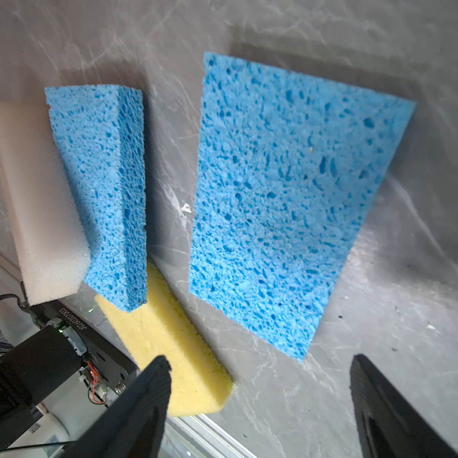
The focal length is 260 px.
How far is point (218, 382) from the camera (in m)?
0.188
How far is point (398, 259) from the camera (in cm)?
10.9
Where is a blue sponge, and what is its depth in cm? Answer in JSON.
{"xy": [300, 137], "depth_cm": 9.4}
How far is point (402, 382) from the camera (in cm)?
12.9
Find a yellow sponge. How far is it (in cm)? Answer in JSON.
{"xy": [157, 331], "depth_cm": 18.3}
